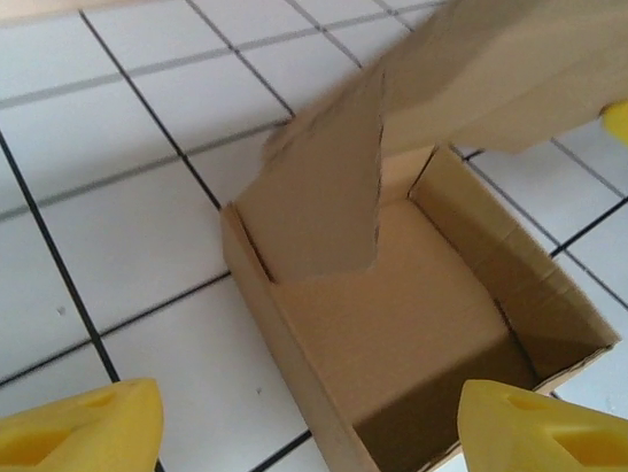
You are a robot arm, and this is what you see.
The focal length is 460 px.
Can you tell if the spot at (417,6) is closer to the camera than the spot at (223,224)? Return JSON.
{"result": false}
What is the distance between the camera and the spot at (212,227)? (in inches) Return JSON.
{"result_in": 11.3}
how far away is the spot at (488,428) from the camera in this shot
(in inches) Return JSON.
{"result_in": 3.2}
